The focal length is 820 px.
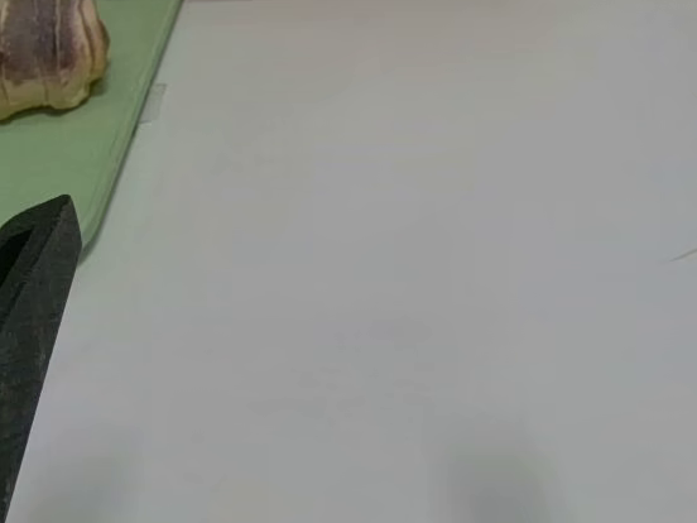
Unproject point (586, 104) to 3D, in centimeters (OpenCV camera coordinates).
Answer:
(9.7, -6.4, 33.7)

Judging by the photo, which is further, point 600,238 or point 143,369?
point 600,238

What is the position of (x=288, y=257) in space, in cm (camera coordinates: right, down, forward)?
(-2.0, -0.2, 27.3)

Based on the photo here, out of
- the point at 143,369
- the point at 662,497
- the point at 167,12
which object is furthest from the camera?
the point at 167,12

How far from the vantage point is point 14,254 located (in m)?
0.104

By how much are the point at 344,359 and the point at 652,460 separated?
0.087 metres

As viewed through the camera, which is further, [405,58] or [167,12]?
[167,12]

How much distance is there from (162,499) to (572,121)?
0.704 feet

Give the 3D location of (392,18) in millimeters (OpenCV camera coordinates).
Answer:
(21, -118, 399)

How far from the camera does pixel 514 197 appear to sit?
0.963ft

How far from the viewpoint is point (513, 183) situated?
29.9 cm

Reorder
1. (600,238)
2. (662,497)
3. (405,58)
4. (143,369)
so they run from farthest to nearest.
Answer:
(405,58) > (600,238) > (143,369) > (662,497)

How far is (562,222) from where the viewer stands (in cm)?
28.2

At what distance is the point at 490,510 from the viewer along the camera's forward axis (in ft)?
0.665

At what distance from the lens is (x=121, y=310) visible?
25.7 cm

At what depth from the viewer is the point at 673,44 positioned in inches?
14.53

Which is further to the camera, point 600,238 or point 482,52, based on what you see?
point 482,52

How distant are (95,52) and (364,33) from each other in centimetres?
12.6

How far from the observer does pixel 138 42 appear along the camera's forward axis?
38.7 cm

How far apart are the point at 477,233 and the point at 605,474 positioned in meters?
0.097

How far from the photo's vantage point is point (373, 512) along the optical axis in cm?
20.3

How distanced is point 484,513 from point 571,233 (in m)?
0.112
